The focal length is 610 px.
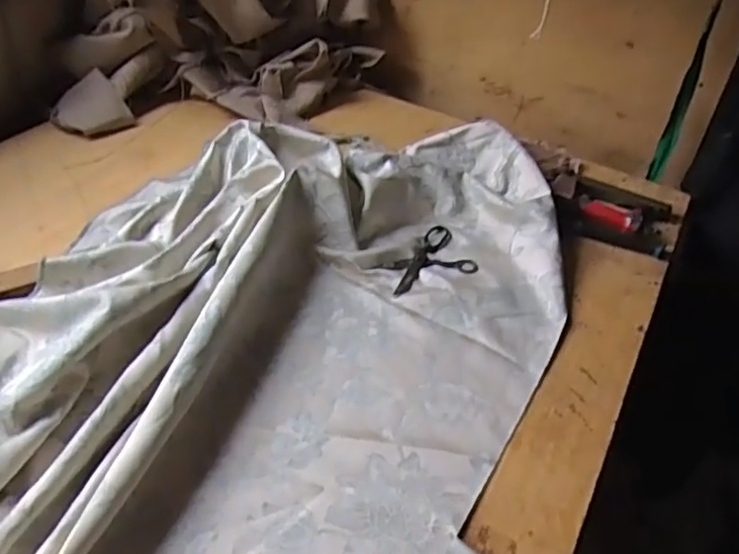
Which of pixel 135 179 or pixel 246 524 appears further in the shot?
pixel 135 179

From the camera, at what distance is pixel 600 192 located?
1.144 m

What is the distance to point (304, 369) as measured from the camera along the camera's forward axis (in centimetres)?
85.0

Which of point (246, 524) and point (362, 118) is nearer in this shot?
point (246, 524)

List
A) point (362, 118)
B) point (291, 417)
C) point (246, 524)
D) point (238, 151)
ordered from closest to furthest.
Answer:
point (246, 524), point (291, 417), point (238, 151), point (362, 118)

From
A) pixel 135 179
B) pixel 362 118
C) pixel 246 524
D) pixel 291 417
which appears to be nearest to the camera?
pixel 246 524

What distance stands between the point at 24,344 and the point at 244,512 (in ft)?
1.295

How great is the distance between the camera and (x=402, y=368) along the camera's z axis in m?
0.858

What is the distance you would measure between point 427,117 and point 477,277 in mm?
562

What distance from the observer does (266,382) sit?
832mm

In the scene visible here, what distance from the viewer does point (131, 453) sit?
657 millimetres

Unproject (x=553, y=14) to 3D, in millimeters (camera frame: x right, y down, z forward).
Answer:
(378, -541, 1233)

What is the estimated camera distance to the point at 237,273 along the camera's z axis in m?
0.831

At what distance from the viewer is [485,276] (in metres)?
1.003

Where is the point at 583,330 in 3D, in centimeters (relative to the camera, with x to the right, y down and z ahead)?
(31.8, 7.9, 93.1)

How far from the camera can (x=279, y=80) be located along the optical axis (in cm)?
130.7

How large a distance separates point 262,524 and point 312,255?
1.410 feet

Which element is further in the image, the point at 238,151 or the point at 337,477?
the point at 238,151

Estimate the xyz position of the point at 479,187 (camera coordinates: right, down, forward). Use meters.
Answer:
(0.200, -0.165, 1.115)

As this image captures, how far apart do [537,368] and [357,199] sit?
39.9cm

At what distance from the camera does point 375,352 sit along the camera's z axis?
876 mm

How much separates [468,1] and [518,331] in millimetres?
800

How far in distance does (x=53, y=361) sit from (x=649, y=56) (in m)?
1.176
